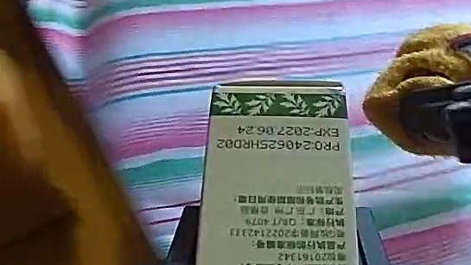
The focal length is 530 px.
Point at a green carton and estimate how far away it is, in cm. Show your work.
Location: (273, 247)
Edge pixels: (196, 252), (358, 252)
Span in pixels = 358 − 196 = 162 px
Physical span ≈ 3.0 cm
Depth = focal length × physical span ÷ span in pixels = 530 × 3.0 ÷ 162 = 9.8 cm
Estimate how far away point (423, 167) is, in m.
0.275
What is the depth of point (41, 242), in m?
0.222
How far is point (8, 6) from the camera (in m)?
0.301
